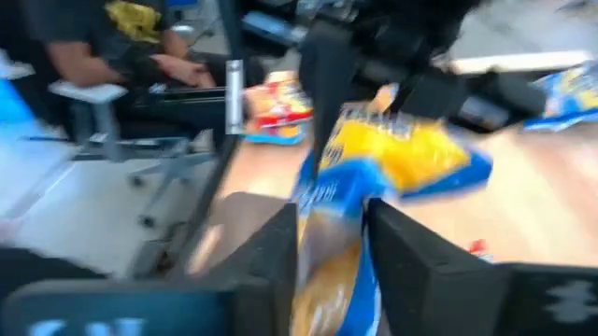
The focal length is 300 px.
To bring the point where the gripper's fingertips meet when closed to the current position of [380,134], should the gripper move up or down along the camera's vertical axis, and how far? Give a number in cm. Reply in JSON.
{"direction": "up", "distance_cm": 3.2}

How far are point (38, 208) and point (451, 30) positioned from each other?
7.138 ft

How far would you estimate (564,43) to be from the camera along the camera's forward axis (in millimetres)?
2761

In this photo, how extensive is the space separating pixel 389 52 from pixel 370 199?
4.20 inches

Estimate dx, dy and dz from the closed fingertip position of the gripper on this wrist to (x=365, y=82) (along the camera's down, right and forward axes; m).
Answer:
(-0.072, 0.032, 0.081)

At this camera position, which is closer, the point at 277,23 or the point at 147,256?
the point at 277,23

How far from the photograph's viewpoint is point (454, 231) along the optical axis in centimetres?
37.5

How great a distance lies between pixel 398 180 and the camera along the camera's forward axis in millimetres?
120

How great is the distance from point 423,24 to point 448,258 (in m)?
0.145

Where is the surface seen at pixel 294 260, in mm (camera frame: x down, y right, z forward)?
(27, -1, 87)

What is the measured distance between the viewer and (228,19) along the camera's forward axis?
1.850 ft

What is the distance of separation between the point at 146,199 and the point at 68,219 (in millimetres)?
401

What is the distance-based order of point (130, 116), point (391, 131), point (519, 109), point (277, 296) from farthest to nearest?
point (130, 116), point (519, 109), point (391, 131), point (277, 296)

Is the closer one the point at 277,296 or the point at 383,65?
the point at 277,296

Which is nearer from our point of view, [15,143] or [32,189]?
[32,189]

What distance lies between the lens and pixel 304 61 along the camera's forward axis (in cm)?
17.7

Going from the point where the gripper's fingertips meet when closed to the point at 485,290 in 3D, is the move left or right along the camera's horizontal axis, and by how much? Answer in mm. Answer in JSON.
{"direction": "right", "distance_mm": 18}

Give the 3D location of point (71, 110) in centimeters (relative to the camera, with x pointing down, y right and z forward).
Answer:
(-21.8, -86.4, 114.5)

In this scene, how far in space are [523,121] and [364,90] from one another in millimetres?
94

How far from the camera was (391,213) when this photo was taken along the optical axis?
92 millimetres

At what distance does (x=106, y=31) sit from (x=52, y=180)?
1.673m

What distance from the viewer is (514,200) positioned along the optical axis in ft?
1.321

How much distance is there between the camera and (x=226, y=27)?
1.883 ft

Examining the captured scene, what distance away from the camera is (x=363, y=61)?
0.181 m

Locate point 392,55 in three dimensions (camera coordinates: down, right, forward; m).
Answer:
(-0.065, 0.055, 0.175)

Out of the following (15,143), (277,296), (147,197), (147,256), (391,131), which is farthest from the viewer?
(15,143)

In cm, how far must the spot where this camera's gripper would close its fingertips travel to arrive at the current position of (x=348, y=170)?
1.9
